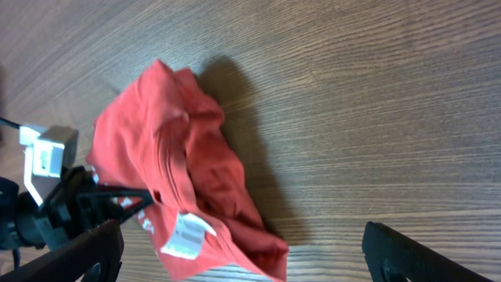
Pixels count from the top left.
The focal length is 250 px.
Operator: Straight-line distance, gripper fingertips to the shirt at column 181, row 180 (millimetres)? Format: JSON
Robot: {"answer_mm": 143}
